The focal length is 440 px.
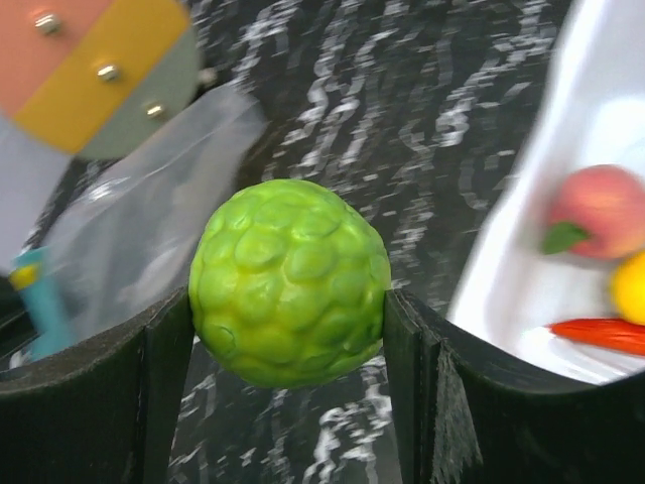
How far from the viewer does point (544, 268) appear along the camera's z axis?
0.37 m

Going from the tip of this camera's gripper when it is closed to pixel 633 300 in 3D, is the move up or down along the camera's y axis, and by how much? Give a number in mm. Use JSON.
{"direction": "down", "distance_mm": 23}

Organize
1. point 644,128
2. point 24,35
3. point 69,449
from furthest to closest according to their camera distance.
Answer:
point 24,35, point 644,128, point 69,449

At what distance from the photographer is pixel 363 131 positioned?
49.3cm

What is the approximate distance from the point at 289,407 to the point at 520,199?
0.29 meters

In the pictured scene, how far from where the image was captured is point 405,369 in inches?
4.56

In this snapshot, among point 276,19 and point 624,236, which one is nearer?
point 624,236

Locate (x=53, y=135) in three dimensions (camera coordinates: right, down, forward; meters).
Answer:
(-0.310, -0.123, 0.496)

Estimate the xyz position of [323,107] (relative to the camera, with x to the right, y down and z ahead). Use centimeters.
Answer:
(0.0, -16.1, 52.6)

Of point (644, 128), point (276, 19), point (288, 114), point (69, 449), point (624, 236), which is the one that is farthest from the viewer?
point (276, 19)

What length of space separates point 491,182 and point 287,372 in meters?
0.35

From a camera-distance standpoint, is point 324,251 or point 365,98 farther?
point 365,98

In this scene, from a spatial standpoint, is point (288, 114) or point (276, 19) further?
point (276, 19)

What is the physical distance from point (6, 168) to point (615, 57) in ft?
2.56

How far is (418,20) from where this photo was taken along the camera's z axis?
0.51m

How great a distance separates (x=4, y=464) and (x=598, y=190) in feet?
1.18

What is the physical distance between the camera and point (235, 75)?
23.69 inches

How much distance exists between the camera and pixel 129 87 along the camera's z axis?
0.52 meters

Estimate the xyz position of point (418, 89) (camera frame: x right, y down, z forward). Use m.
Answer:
(0.106, -0.168, 0.483)

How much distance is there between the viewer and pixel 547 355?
355 mm

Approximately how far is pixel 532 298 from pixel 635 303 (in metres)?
0.07

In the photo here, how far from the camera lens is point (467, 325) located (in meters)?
0.25

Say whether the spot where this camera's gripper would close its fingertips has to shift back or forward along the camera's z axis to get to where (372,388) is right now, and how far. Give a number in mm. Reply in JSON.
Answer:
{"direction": "forward", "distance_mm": 253}

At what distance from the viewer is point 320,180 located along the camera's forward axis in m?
0.49

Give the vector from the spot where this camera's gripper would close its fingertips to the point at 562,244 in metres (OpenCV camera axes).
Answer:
(0.199, -0.017, 0.194)

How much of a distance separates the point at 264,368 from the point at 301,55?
519 millimetres

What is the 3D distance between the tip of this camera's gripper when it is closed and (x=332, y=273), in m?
0.03
